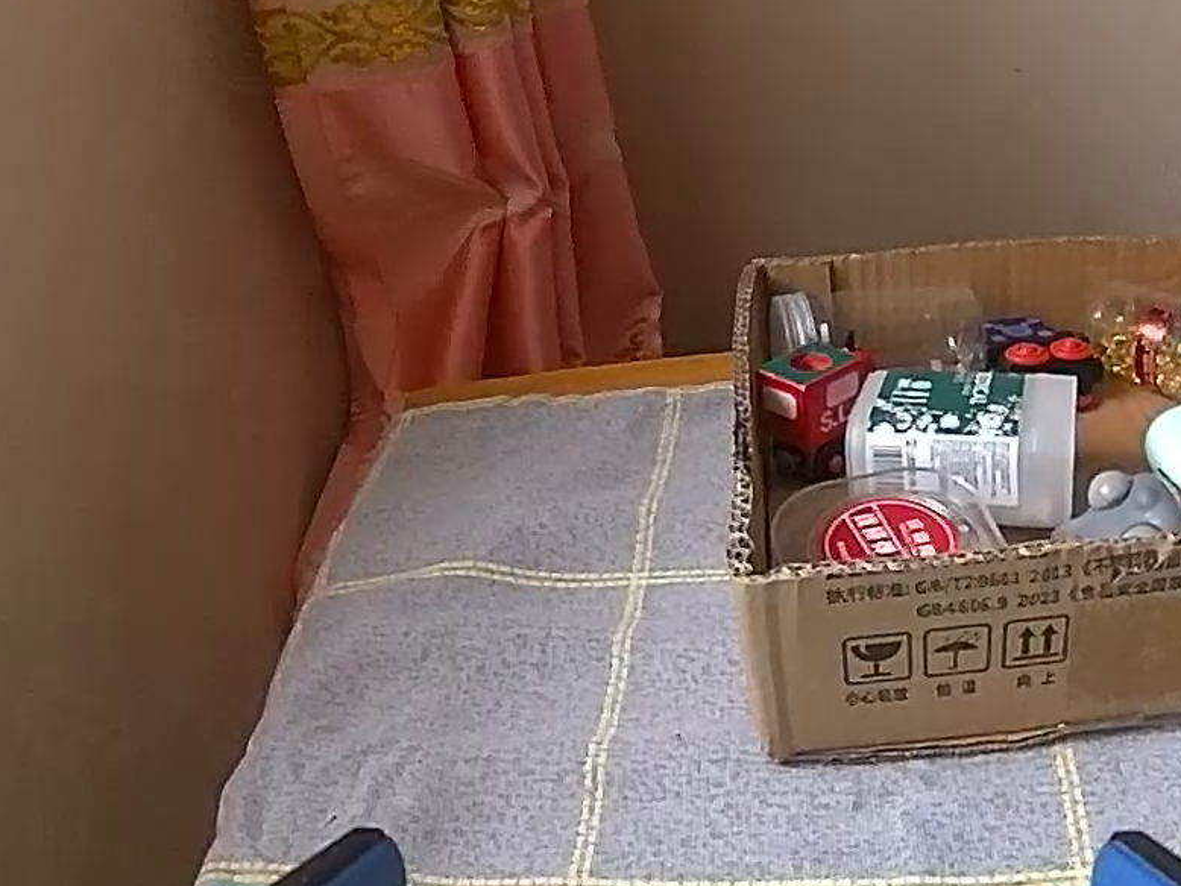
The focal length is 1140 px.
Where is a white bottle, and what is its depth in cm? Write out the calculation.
Location: (985, 430)
Edges: (845, 441), (1074, 454)
Size in pixels = √((1074 - 845)² + (454 - 441)²) = 229 px
True size ≈ 8.3 cm
Depth = focal length · true size / size in pixels = 1140 · 8.3 / 229 = 41.3 cm
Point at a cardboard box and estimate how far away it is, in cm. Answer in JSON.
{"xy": [1028, 642], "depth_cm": 33.6}
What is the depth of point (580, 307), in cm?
90.2
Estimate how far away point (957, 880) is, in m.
0.326
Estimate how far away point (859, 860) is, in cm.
33.6
